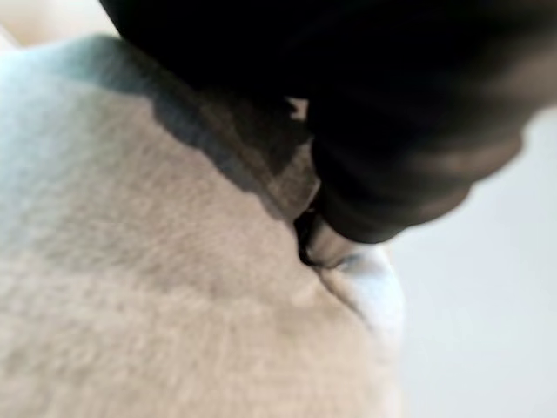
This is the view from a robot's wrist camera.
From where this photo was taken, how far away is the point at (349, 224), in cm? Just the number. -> 7.2
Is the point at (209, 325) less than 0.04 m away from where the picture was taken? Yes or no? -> No.
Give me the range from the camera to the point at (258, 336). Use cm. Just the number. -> 7.3
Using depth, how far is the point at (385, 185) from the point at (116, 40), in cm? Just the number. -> 8.3
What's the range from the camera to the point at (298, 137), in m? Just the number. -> 0.083
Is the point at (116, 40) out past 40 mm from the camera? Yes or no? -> Yes.
